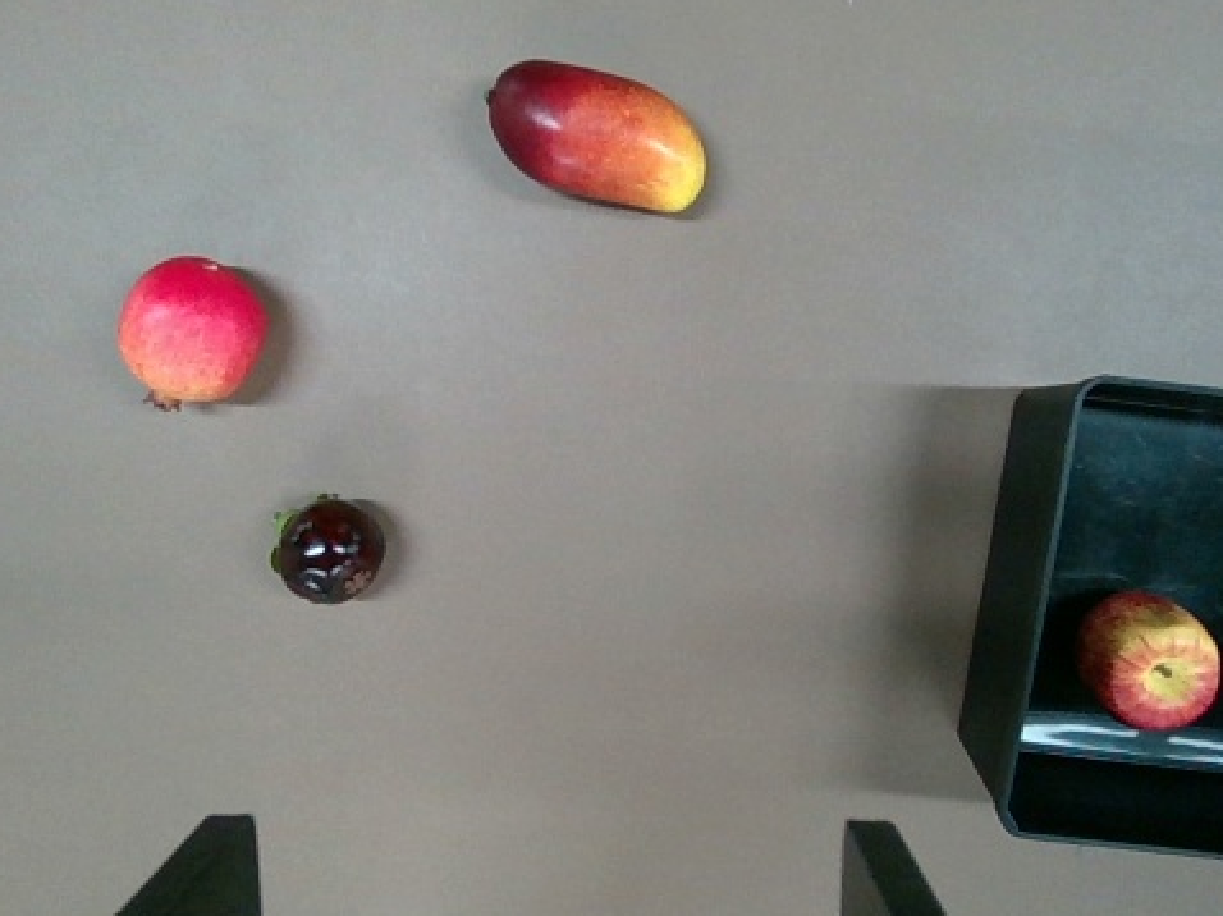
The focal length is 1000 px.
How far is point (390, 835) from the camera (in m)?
0.63
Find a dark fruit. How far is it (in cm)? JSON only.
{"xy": [328, 551], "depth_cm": 55.4}
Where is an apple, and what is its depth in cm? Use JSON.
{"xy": [1147, 653], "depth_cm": 53.4}
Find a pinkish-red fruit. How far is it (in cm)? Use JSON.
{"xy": [190, 331], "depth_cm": 51.7}
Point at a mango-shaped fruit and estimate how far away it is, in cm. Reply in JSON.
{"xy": [589, 134], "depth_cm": 50.8}
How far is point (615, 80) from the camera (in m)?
0.52
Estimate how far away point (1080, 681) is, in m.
0.60
